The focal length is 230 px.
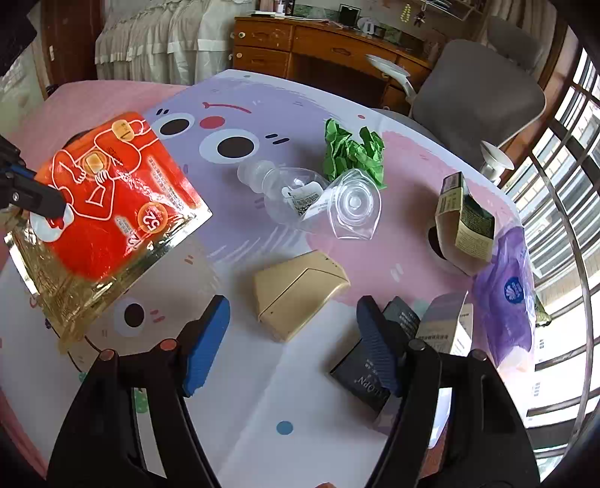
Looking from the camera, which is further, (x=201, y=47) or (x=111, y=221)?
(x=201, y=47)

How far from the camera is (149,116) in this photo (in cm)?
26.6

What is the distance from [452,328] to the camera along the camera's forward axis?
0.387 feet

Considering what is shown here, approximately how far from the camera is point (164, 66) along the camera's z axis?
3.486 feet

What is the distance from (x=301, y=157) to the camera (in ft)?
0.809

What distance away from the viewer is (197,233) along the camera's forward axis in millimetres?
178

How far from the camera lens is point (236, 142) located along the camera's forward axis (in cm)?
24.7

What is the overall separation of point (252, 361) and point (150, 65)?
183.4 centimetres

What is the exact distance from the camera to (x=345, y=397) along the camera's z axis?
127 mm

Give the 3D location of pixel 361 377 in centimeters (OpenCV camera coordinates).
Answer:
(4.6, 9.4, 12.8)

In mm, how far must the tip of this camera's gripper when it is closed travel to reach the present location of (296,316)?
12

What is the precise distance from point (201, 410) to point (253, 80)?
48.0 cm

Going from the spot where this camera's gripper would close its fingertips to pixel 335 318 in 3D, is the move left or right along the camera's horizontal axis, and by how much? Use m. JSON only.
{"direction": "right", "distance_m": 0.030}

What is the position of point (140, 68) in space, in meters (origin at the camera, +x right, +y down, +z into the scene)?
(-1.125, -1.239, 1.076)

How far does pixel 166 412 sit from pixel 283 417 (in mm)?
105

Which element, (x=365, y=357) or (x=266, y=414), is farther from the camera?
(x=365, y=357)

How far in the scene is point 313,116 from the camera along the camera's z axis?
11.96 inches

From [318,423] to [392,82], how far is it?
3.948ft

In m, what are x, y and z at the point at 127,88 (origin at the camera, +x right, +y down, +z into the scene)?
(-0.683, -0.608, 0.615)

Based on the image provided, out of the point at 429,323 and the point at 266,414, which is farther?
the point at 429,323

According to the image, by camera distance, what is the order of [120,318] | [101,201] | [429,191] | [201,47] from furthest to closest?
[201,47] > [429,191] > [120,318] > [101,201]

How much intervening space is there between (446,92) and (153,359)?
3.525ft

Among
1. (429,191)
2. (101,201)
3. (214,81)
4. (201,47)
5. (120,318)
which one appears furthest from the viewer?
(201,47)

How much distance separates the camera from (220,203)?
19.7 cm

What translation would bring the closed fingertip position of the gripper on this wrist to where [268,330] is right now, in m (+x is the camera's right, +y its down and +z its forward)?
(-0.017, 0.027, 0.017)

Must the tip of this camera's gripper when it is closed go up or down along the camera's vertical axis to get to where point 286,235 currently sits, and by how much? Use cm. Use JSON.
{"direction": "up", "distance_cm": 3.7}

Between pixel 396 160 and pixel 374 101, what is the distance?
959 mm
